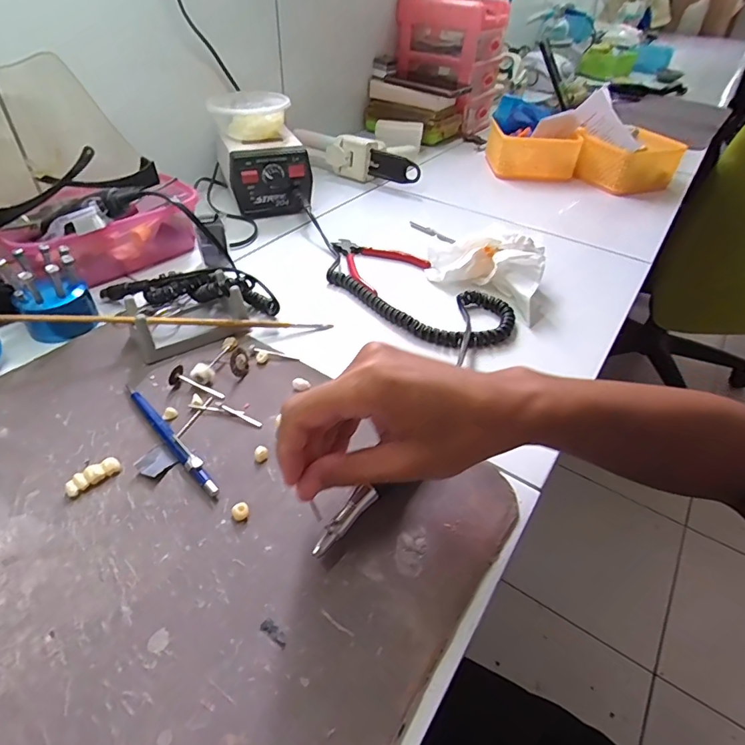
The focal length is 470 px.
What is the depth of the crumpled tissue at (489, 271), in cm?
50.6
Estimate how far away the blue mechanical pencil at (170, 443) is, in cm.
33.9
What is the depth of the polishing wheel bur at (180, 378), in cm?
37.6
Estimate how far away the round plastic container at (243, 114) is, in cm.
62.9
